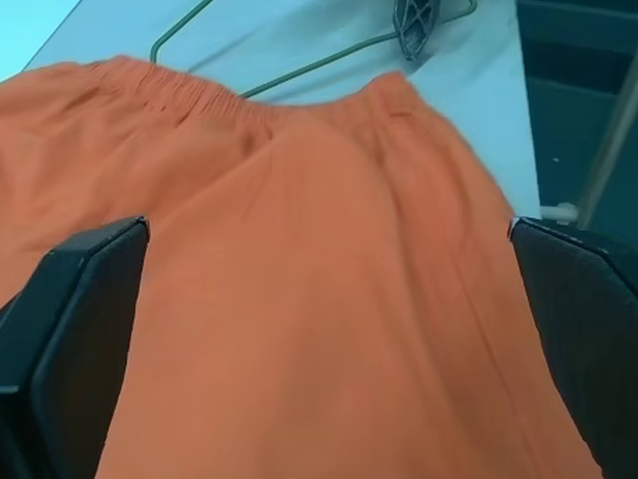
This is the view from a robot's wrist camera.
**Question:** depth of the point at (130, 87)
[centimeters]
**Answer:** The depth is 36 centimeters.

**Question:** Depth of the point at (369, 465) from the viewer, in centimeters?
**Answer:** It's 23 centimeters away.

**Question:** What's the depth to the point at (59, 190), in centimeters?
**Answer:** It's 32 centimeters away.

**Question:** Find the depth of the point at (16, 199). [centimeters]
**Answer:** It's about 32 centimeters away.

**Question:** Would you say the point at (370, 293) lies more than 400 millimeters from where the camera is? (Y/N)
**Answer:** N

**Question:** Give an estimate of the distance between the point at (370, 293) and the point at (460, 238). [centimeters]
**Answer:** It comes to 5 centimeters.

